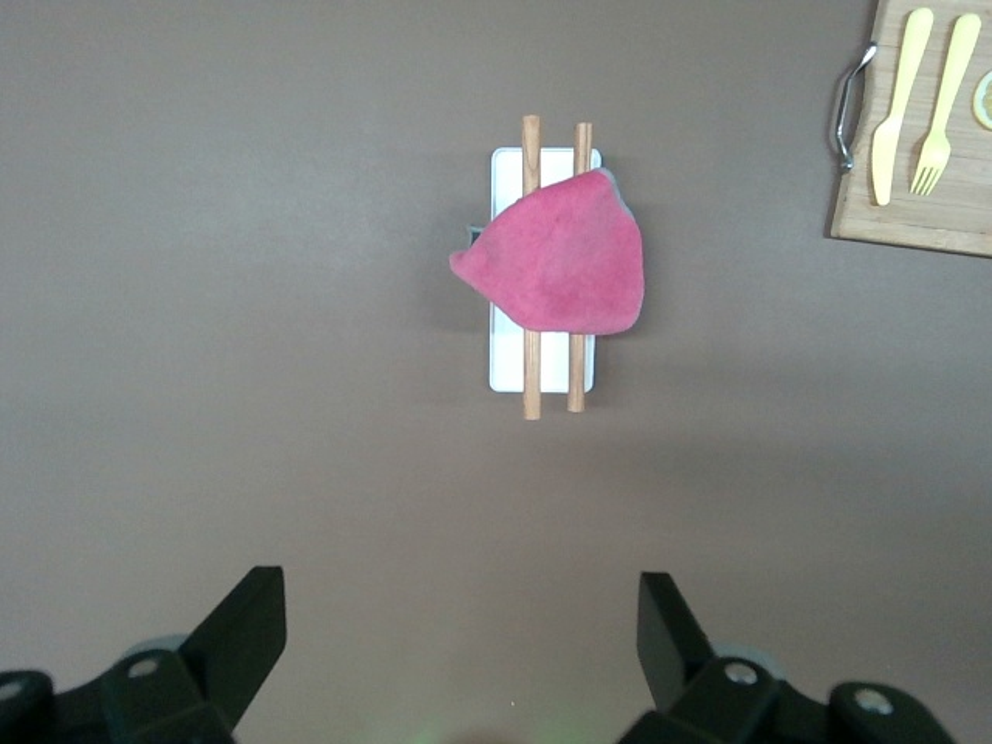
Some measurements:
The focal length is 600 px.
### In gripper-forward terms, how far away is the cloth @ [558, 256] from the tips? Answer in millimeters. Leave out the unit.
323

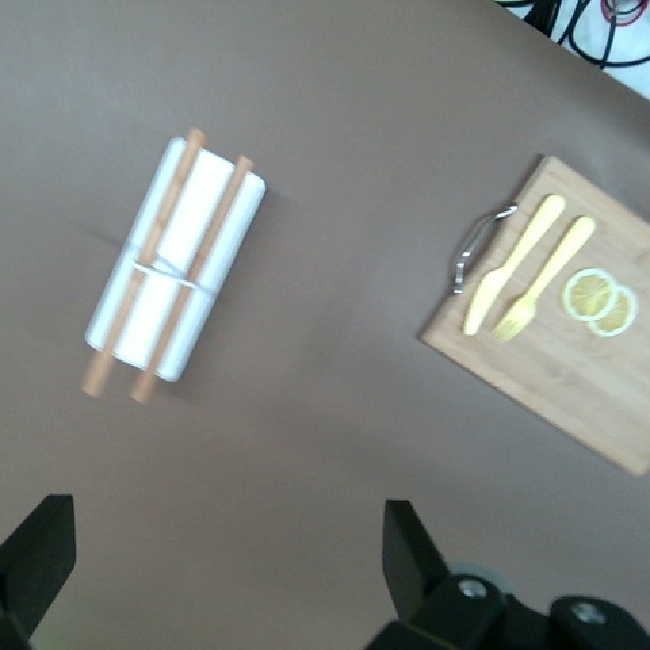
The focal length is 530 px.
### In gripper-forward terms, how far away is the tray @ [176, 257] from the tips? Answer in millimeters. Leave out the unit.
402

